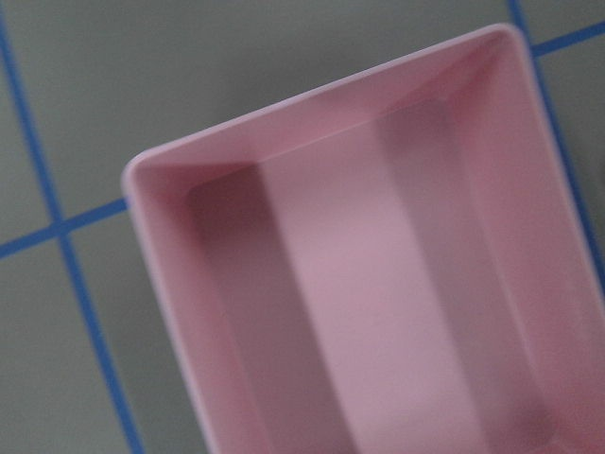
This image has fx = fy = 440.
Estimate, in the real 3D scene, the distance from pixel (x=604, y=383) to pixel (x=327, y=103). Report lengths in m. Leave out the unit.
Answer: 0.264
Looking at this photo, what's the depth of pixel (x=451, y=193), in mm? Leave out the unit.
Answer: 361
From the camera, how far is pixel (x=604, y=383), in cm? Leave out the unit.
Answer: 29.7
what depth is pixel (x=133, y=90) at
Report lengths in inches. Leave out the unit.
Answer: 14.0
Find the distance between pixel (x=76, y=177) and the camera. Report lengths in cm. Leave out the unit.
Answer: 35.2
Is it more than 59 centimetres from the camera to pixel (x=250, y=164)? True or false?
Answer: False
